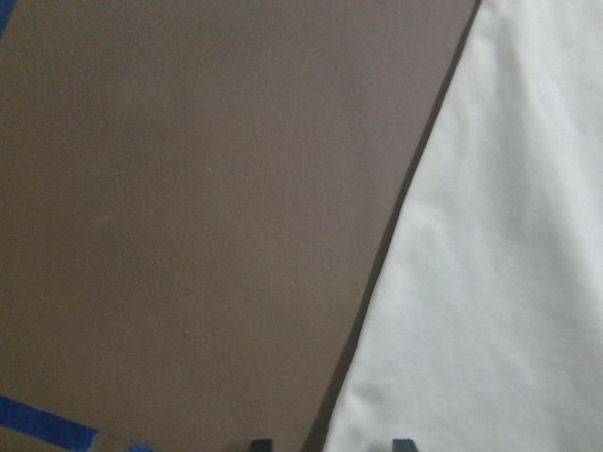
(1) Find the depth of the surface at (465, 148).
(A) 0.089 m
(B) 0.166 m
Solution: B
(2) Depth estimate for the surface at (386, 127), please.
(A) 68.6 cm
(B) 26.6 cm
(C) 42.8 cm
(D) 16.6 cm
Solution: D
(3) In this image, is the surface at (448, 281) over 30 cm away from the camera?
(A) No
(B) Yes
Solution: A
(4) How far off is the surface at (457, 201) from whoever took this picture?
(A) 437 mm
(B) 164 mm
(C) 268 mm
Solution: B
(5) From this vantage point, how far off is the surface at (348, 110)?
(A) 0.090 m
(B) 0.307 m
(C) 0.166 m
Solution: C
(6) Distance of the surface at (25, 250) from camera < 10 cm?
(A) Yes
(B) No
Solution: B
